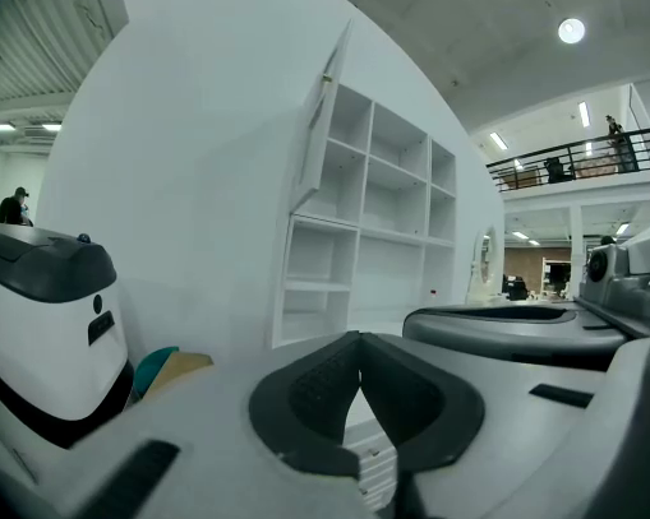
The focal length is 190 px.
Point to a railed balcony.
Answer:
(613, 151)

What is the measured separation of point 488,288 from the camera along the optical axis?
161.4cm

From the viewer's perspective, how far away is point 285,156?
846mm

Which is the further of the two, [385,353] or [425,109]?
[425,109]

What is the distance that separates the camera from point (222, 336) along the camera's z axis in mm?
795

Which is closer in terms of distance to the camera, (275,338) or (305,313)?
(275,338)

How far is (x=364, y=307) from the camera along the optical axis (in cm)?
104.8

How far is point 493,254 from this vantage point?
65.38 inches

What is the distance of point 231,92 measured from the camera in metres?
0.715

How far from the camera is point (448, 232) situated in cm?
101.8

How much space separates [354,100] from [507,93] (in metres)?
5.107

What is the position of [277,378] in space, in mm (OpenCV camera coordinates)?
(-19, 45, 69)

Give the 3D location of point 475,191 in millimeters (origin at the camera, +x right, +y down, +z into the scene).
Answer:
(1499, -665, 1498)

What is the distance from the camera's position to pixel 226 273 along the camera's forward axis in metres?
0.795

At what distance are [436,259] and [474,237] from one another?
79.2cm

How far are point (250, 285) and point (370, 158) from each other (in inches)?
29.94

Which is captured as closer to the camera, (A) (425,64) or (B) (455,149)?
(B) (455,149)

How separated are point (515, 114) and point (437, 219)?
456.0 centimetres

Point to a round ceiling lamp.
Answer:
(570, 31)
